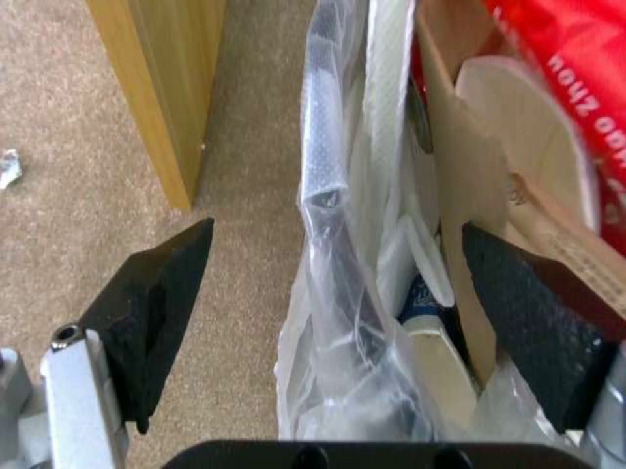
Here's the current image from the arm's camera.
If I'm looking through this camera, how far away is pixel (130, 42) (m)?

From the look of it, pixel (130, 42) is 0.211 m from the camera.

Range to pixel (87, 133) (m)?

The distance from the camera to pixel (87, 133) is 0.378 m.

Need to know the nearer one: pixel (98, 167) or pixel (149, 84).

Comparing how far pixel (98, 167) and pixel (149, 84) are from the camera, the nearer is pixel (149, 84).

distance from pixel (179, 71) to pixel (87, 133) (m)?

Measured point to point, pixel (179, 71) and pixel (87, 133) are 0.174 m apart.

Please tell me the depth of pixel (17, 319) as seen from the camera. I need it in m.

Seen from the camera, pixel (17, 319) lies at a depth of 0.308 m.

